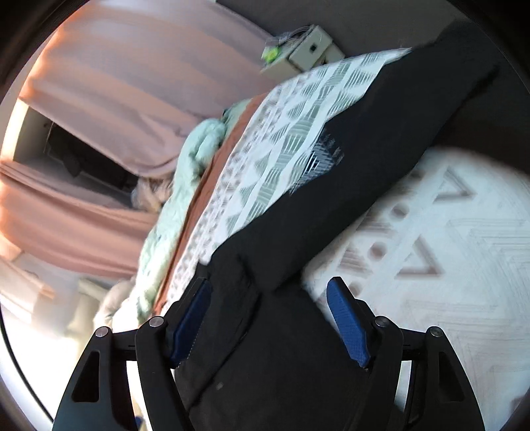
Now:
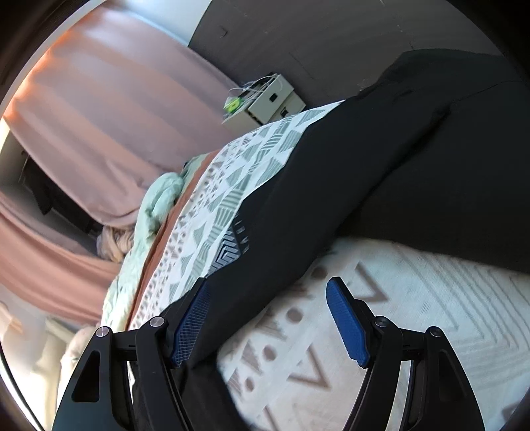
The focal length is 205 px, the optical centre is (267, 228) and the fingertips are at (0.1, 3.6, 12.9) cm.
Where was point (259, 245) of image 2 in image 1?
[353, 155]
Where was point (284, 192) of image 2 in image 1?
[377, 108]
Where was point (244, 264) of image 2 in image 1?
[337, 173]
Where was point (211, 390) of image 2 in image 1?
[301, 308]
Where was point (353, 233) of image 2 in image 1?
[446, 142]
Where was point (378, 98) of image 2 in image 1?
[444, 48]
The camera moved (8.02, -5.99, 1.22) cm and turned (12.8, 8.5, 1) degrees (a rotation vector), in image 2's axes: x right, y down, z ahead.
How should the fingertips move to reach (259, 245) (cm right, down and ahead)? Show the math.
Match in image 1: (353, 155)
Lens distortion: too large to triangulate
Depth ≈ 23.0 cm
Right of the camera = (x - centre x) × depth / focal length = (259 - 267) × 23.0 / 205 = -0.9 cm
Down from the camera = (y - centre y) × depth / focal length = (245 - 228) × 23.0 / 205 = 1.9 cm
From the fingertips = (right, down, depth) - fingertips = (-0.9, 1.9, 23.0) - (0.1, 3.6, 12.9) = (-1.0, -1.7, 10.1) cm
Between the fingers? no
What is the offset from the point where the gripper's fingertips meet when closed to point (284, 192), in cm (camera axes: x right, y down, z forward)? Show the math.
Match in image 1: (377, 108)
Lens distortion: too large to triangulate
Depth ≈ 22.1 cm
Right of the camera = (x - centre x) × depth / focal length = (284 - 267) × 22.1 / 205 = 1.8 cm
Down from the camera = (y - centre y) × depth / focal length = (192 - 228) × 22.1 / 205 = -3.9 cm
From the fingertips = (right, down, depth) - fingertips = (1.8, -3.9, 22.1) - (0.1, 3.6, 12.9) = (1.7, -7.5, 9.2) cm
Between the fingers? no
